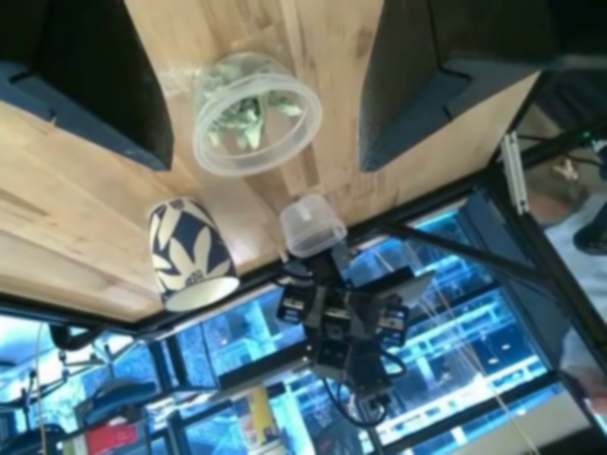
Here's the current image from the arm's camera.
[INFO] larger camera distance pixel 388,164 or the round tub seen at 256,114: Pixel 388,164.
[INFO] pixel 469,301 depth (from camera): 322.9 centimetres.
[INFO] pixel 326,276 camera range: 71.6 centimetres.
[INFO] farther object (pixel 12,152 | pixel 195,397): Pixel 195,397.
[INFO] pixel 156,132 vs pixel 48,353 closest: Pixel 156,132.
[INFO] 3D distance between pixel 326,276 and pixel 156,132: 63.5 centimetres.
